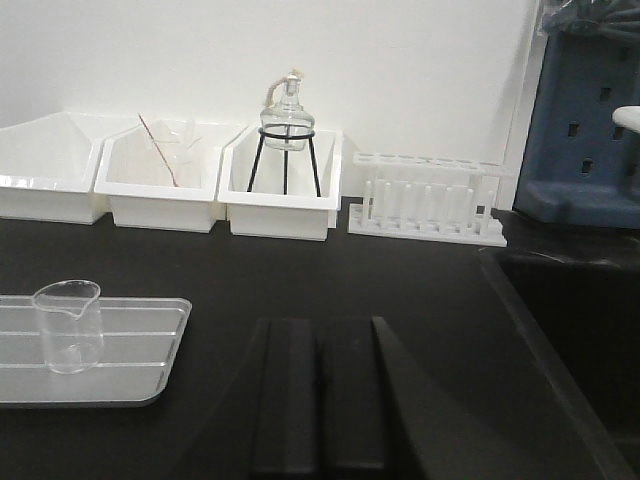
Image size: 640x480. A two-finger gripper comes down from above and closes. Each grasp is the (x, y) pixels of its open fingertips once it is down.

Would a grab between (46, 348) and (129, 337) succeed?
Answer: No

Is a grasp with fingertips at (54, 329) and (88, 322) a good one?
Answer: No

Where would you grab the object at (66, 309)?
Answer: [[23, 335], [116, 316]]

